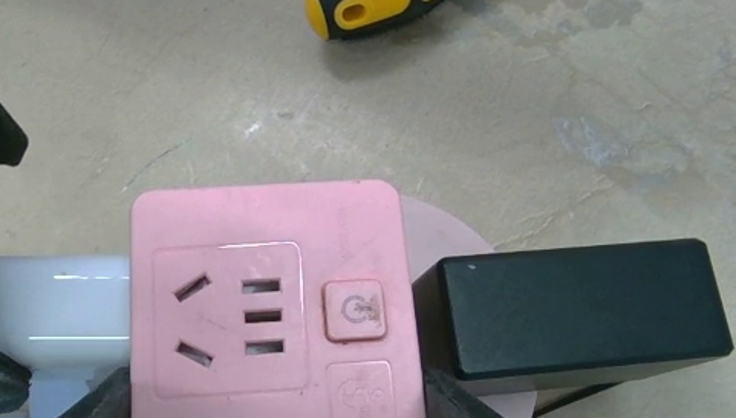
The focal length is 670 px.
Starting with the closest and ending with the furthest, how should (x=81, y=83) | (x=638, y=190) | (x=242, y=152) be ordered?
(x=638, y=190) → (x=242, y=152) → (x=81, y=83)

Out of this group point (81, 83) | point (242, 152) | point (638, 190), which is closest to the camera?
point (638, 190)

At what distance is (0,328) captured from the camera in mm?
138

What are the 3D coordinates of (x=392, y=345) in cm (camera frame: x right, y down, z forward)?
(0.5, 2.8, 13.5)

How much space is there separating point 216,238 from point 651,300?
0.10m

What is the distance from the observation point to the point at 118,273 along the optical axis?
146 mm

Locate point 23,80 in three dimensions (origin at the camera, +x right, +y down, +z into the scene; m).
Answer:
(-0.157, -0.059, 0.292)

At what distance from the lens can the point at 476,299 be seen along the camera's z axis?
16.0 cm

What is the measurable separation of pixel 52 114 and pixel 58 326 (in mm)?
174

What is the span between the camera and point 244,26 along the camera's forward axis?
287mm

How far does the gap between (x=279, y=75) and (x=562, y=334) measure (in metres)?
0.17

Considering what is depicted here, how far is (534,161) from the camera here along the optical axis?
0.825ft

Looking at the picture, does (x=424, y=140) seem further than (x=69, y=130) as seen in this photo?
No

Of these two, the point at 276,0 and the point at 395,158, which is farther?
the point at 276,0

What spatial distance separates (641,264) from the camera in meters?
0.16

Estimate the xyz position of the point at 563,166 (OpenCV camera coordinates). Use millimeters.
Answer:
(69, -15, 250)

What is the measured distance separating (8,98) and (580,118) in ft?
0.80

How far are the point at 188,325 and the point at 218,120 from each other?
15.6 cm

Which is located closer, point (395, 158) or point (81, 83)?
point (395, 158)

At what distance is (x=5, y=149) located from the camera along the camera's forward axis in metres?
0.17

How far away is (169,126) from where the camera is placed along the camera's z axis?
0.900 ft

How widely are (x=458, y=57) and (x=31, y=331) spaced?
0.626 ft

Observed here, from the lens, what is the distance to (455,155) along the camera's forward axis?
0.839 ft
